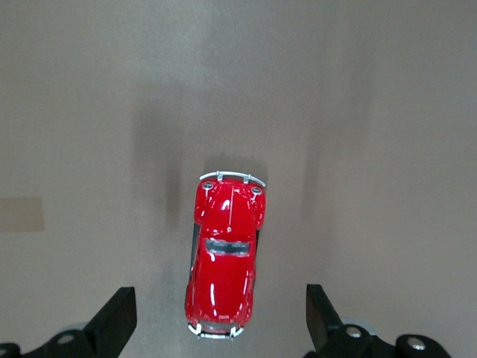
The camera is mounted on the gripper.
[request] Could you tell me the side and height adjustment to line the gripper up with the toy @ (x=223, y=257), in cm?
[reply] Right by 0.0 cm / up by 1.6 cm
